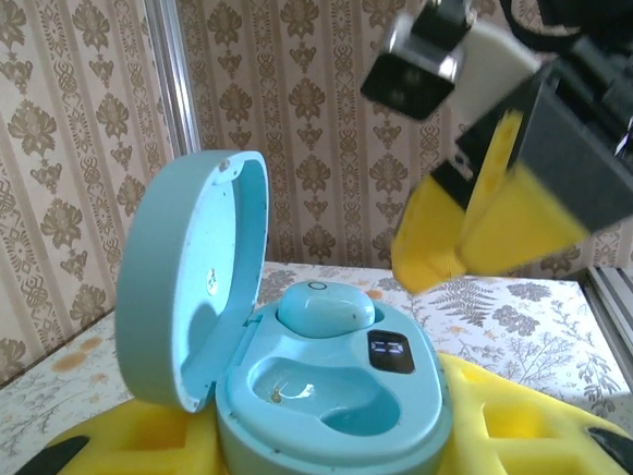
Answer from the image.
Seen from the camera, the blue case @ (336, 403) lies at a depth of 2.7 in.
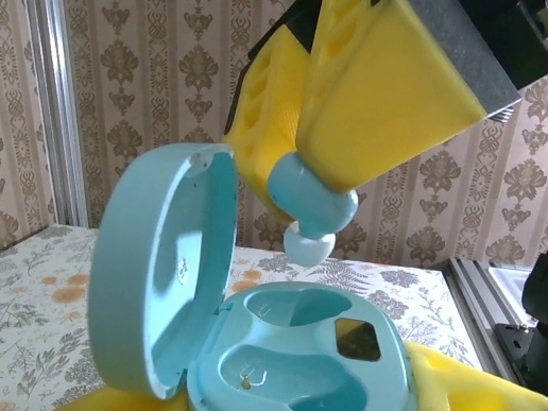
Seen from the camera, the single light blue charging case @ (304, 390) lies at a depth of 2.7 in.
